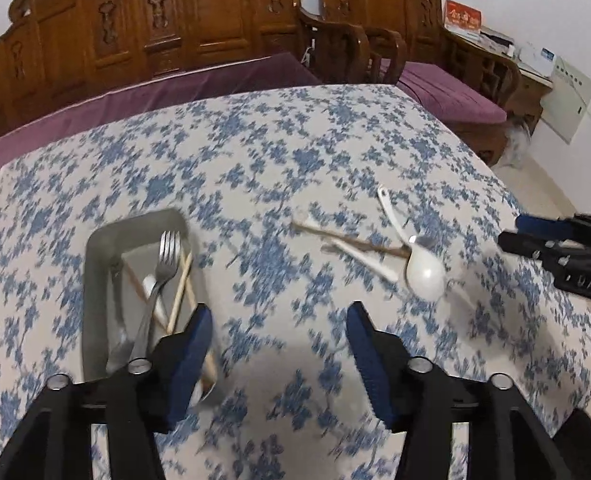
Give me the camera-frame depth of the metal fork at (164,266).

about 12.3 inches

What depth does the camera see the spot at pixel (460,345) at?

about 10.7 inches

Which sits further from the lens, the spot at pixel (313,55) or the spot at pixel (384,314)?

the spot at pixel (313,55)

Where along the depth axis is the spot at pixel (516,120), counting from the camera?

about 47.5 inches

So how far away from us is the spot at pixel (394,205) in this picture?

about 15.5 inches

